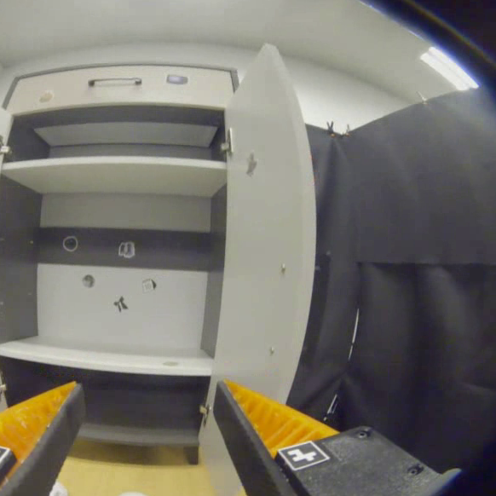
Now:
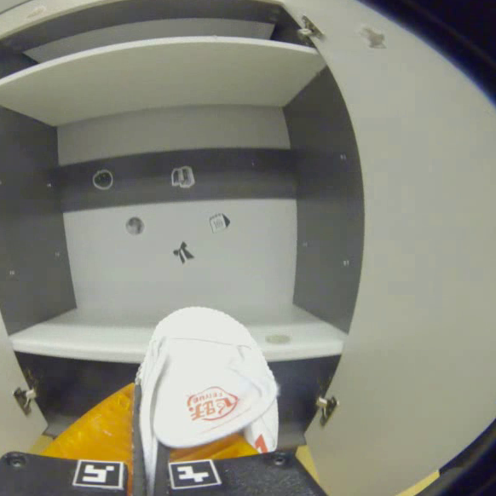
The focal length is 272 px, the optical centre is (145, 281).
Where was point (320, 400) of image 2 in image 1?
[202, 408]
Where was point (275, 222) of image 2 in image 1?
[190, 288]
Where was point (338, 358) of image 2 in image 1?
[209, 378]
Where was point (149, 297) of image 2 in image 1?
[92, 333]
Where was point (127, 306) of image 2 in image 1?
[75, 338]
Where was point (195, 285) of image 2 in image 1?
[126, 328]
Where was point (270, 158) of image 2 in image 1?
[192, 241]
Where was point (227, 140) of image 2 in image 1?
[164, 224]
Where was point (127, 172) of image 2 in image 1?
[88, 240]
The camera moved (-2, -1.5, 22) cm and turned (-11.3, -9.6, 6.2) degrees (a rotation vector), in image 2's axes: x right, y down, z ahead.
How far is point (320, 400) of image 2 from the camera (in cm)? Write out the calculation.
In image 1: (202, 408)
Lens distortion: too large to triangulate
Depth by eye ≈ 29.9 cm
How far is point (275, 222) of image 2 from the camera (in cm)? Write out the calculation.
In image 1: (190, 288)
Lens distortion: too large to triangulate
Depth by eye ≈ 49.8 cm
